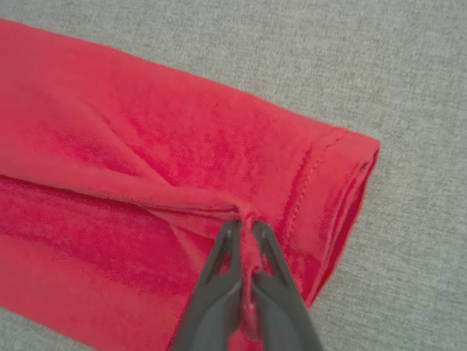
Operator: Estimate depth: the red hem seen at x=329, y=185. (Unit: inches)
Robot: 4.5
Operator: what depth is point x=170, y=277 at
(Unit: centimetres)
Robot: 13.7
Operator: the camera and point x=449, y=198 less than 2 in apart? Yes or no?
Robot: No
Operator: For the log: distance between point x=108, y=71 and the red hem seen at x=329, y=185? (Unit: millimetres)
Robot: 110
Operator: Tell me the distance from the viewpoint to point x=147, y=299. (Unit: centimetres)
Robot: 13.7
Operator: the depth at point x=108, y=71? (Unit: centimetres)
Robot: 15.9
